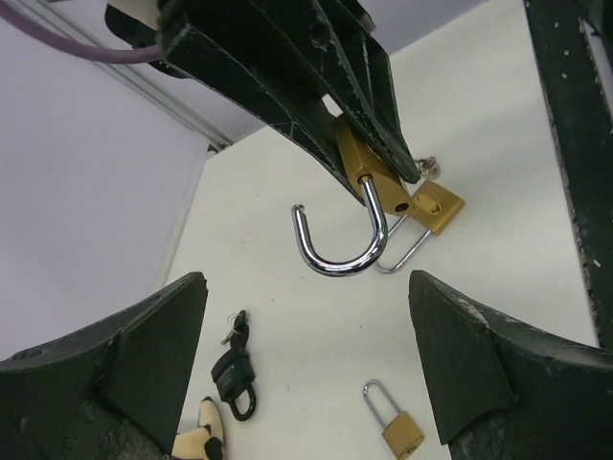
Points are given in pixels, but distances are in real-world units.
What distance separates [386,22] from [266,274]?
44.5cm

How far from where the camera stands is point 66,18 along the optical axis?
69.6cm

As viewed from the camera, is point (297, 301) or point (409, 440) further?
point (297, 301)

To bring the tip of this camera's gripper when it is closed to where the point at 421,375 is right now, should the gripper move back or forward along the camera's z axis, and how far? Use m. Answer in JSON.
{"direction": "forward", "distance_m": 0.192}

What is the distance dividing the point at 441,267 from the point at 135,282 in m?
0.593

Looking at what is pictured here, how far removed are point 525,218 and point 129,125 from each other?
764 mm

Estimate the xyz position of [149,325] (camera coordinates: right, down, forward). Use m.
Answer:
(-0.042, 0.025, 0.095)

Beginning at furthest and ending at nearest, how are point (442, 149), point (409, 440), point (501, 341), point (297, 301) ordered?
point (297, 301) > point (442, 149) > point (409, 440) > point (501, 341)

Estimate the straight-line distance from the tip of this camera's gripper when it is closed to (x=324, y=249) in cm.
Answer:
35.1

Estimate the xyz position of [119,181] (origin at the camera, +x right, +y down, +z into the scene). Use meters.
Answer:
(-0.387, -0.096, 0.744)

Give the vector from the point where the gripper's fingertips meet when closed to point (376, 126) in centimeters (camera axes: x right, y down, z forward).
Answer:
(3.2, -6.6, 2.0)

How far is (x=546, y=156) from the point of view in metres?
0.355

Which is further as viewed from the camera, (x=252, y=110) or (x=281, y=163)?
(x=281, y=163)

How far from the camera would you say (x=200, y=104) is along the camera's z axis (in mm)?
855

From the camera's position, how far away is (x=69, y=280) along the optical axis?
2.096 ft

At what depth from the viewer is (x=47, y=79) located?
0.683m

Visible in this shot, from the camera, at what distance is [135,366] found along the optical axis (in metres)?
0.087

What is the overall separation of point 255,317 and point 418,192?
0.930ft

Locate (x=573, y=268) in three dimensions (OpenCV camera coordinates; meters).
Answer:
(0.211, 0.032, 0.299)

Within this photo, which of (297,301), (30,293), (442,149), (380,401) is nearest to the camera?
(380,401)

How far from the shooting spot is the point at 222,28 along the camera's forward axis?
15.4 cm

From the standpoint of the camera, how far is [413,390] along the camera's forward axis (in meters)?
0.340

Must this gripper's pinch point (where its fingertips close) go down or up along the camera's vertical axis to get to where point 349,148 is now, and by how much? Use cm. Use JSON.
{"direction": "up", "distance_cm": 5.6}

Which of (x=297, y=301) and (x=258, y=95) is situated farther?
(x=297, y=301)

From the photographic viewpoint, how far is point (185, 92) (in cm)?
82.6

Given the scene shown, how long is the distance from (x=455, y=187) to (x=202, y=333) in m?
0.440
